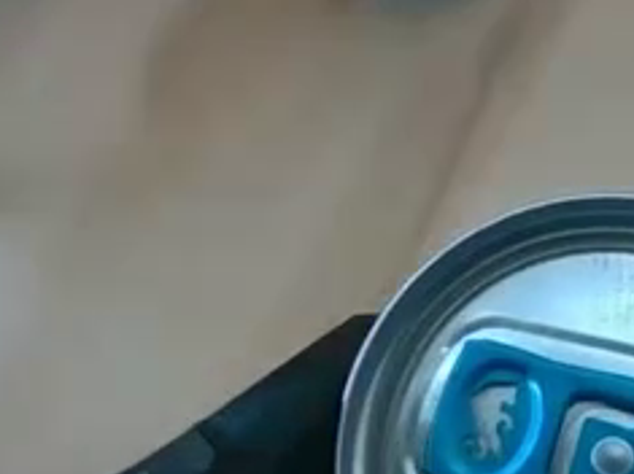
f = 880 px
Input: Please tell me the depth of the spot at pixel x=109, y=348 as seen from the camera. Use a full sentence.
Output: The picture puts the spot at pixel x=109, y=348 at a depth of 287mm.
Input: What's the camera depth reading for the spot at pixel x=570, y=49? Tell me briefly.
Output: The spot at pixel x=570, y=49 sits 291mm from the camera.
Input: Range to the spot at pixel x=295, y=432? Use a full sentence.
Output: From the viewpoint of this photo, the spot at pixel x=295, y=432 is 76mm away.
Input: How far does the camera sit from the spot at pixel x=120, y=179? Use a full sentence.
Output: As far as I can tell, the spot at pixel x=120, y=179 is 312mm from the camera.
